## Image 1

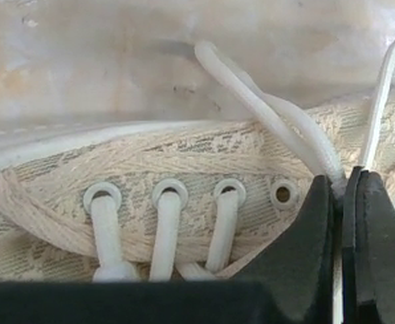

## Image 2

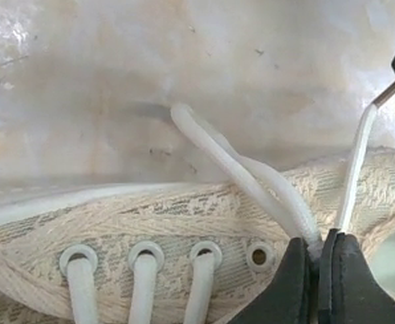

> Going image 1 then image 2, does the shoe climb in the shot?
No
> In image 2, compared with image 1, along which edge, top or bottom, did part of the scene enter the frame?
Top
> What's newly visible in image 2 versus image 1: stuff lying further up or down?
Up
